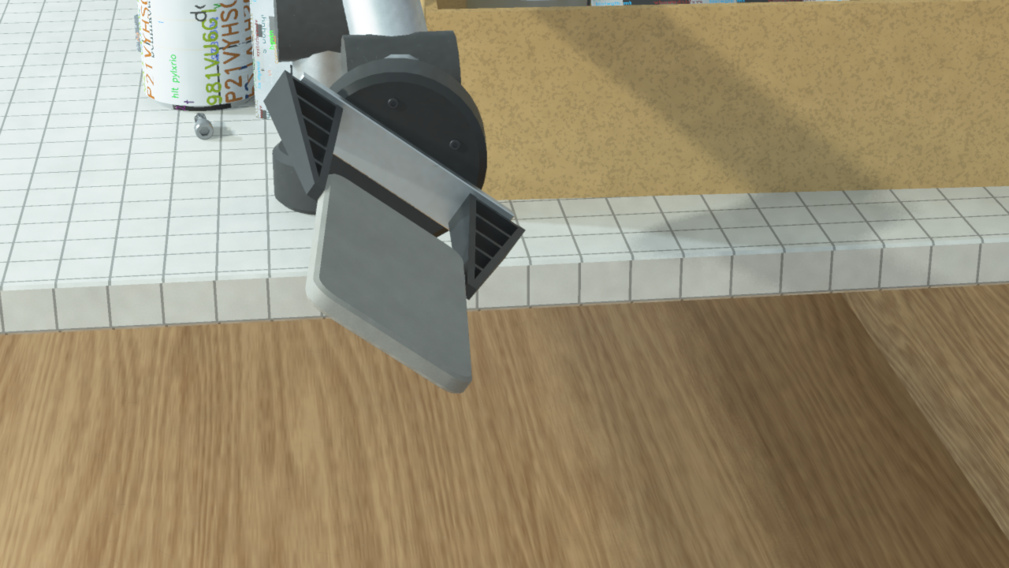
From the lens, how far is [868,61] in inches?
48.50

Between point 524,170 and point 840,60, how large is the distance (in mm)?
204

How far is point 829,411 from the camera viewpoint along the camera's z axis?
238.7 cm

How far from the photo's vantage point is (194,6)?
54.19 inches

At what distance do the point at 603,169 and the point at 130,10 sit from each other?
0.565 meters

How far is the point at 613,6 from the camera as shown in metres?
1.212

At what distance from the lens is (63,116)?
55.23 inches

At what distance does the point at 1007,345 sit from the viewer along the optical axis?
6.848 ft

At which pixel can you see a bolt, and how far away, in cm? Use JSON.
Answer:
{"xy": [202, 127], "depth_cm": 135.6}

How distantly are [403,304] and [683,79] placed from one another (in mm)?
520

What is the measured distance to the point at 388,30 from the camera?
105.4 centimetres

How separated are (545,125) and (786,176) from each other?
0.155m

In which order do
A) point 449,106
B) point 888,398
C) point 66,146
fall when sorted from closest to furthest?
point 449,106 → point 66,146 → point 888,398

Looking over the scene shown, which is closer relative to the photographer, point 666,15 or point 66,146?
point 666,15

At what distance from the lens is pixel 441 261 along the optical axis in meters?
0.822

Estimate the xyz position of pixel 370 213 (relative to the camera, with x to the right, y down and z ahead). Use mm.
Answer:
(-54, -28, 817)

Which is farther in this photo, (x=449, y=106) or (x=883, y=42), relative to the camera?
(x=883, y=42)

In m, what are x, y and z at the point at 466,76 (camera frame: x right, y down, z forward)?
(-0.023, -0.124, 1.218)
